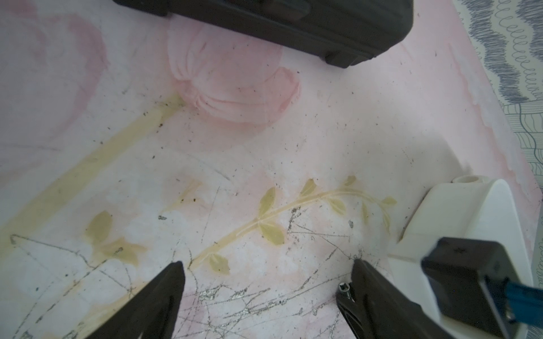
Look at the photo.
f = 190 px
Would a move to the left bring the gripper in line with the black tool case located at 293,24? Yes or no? no
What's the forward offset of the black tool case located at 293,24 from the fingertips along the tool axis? 97 mm ahead.
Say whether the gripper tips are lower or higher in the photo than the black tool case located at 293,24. The gripper tips are lower in the photo.
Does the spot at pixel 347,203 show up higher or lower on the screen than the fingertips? The spot at pixel 347,203 is higher in the 2D image.
